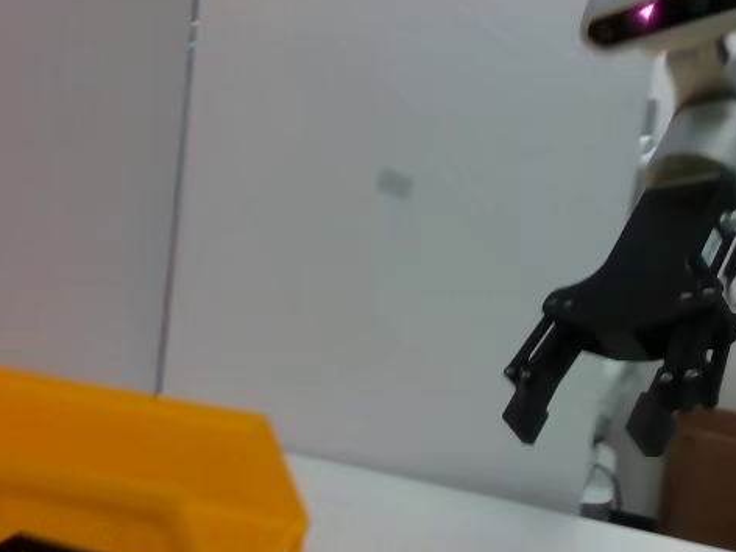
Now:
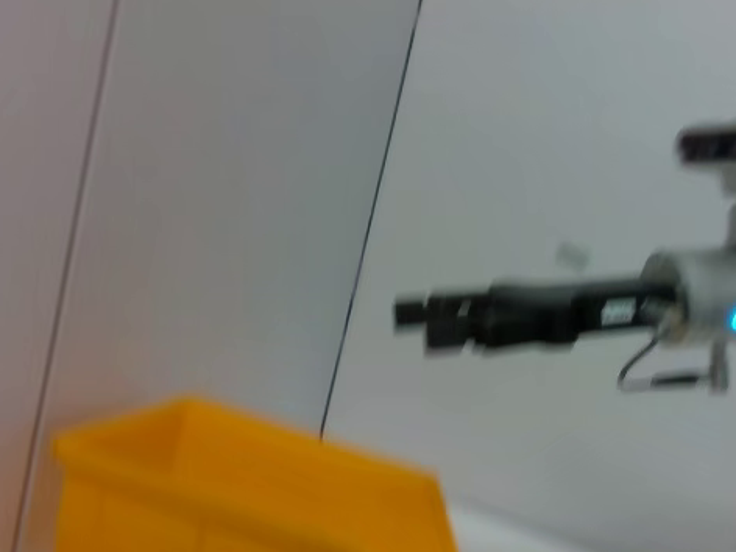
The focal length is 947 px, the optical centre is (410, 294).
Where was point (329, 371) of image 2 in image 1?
[159, 331]
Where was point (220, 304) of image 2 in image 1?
[16, 261]
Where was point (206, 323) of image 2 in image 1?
[1, 283]
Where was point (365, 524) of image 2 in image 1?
[196, 476]
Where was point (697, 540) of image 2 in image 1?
[548, 457]
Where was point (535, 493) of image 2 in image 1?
[386, 431]
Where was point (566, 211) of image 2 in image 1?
[391, 139]
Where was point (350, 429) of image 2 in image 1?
[188, 389]
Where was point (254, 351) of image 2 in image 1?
[66, 312]
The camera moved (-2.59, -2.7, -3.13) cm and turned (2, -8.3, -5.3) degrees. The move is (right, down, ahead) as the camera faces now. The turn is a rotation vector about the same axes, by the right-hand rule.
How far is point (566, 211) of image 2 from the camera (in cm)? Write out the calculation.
Match in image 1: (391, 139)
Lens distortion: small
With the camera's turn undone = (391, 139) rotated by (-2, 8.3, 5.3) degrees = (541, 177)
Disparity in y = 177 - 211 = -34 px
Pixels from centre = 177 - 294 = -117 px
Depth = (focal length * move down - pixels from centre * move ahead) / disparity = (947 * (-2.7) - (-117) * (-3.13)) / (-34) = (-2556.9 - 366.21) / (-34) = -2923.11 / (-34) = 86.0 cm
